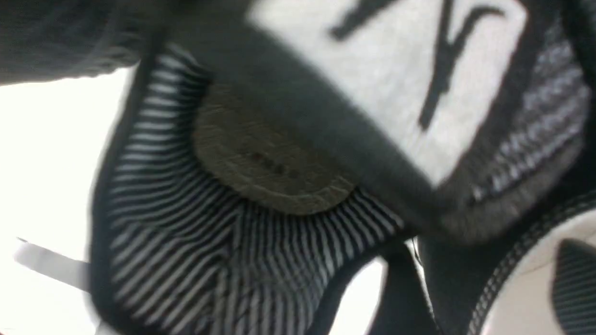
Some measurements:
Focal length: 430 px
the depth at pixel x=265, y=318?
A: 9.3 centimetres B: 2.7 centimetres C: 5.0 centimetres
A
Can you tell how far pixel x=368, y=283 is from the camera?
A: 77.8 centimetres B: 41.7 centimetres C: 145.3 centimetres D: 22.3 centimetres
D
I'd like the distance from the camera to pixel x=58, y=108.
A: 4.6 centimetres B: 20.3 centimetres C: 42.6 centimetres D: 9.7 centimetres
B
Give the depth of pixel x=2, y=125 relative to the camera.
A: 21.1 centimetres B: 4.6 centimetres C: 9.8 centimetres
A
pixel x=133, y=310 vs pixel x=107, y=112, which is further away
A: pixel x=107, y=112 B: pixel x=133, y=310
A
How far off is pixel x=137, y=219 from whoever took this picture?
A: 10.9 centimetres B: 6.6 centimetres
A
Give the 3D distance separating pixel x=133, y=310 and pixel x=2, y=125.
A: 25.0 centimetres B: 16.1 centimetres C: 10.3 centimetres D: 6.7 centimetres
B
